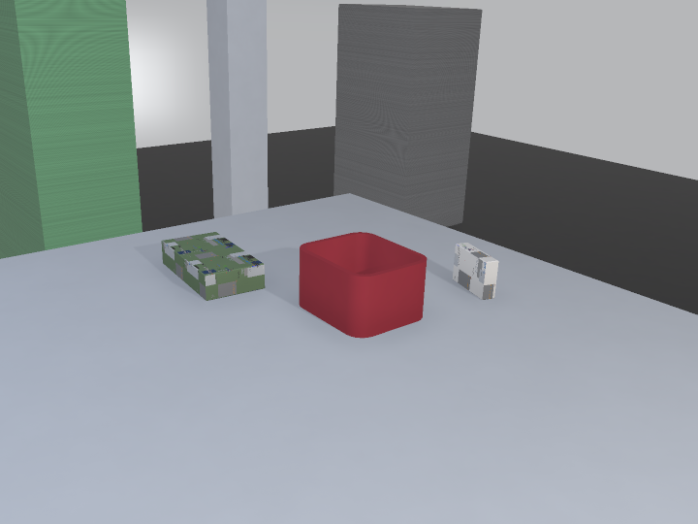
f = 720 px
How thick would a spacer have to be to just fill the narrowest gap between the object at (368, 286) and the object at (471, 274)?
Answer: Roughly 8 cm
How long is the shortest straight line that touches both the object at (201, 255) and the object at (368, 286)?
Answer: Roughly 5 cm
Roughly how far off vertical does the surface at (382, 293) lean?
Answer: Roughly 0°
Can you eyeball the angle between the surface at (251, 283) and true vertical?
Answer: Roughly 0°
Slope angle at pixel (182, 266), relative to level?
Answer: Roughly 90°
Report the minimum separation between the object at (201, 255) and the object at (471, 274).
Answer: Roughly 23 cm
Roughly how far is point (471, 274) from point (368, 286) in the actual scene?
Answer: Roughly 18 cm
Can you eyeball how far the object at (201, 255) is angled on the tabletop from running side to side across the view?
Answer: Roughly 56°
